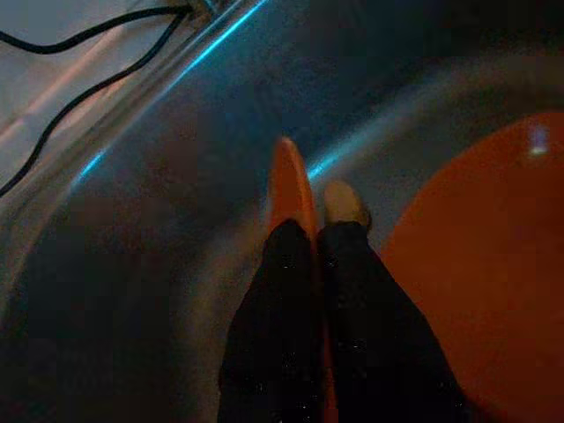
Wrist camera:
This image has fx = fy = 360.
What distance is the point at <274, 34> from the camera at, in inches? 11.3in
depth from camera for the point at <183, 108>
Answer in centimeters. 29.2cm
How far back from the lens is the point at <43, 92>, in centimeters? 33.6cm
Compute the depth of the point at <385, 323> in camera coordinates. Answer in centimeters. 6.2cm
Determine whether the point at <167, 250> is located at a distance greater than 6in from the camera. Yes
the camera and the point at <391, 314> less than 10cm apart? Yes
